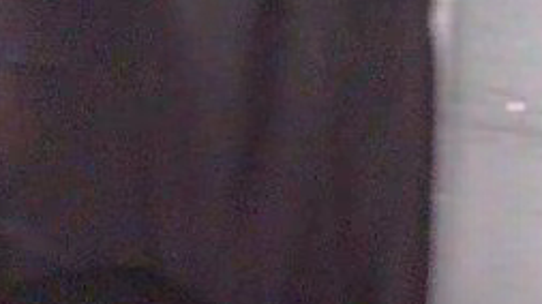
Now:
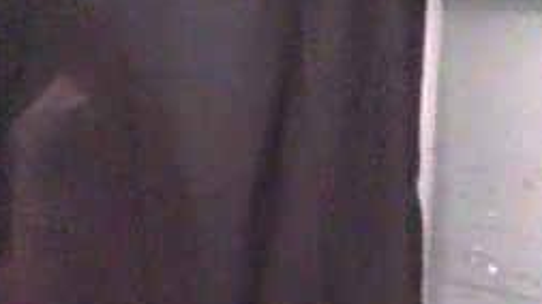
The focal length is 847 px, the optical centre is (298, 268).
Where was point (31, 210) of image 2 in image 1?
[11, 41]
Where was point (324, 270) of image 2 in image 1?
[332, 115]
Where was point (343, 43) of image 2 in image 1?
out of view
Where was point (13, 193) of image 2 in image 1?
out of view
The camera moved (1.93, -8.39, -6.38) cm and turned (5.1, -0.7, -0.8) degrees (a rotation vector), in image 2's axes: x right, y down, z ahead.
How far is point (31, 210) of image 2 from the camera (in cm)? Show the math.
In image 1: (11, 41)
Lens distortion: small
With the camera's turn undone = (11, 41) rotated by (-5.1, 0.7, 0.8) degrees = (31, 117)
Parallax in y = 117 − 210 = -93 px
Pixels from centre = 117 − 268 = -151 px
Depth = (focal length × move down − pixels from centre × move ahead) / parallax = (847 × (-8.39) − (-151) × (-6.38)) / (-93) = (-7106.33 − 963.38) / (-93) = -8069.71 / (-93) = 86.8 cm
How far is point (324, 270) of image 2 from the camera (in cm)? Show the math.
In image 1: (332, 115)
Lens distortion: small
With the camera's turn undone = (332, 115) rotated by (-5.1, 0.7, 0.8) degrees = (343, 192)
Parallax in y = 192 − 270 = -78 px
Pixels from centre = 192 − 268 = -76 px
Depth = (focal length × move down − pixels from centre × move ahead) / parallax = (847 × (-8.39) − (-76) × (-6.38)) / (-78) = (-7106.33 − 484.88) / (-78) = -7591.21 / (-78) = 97.3 cm
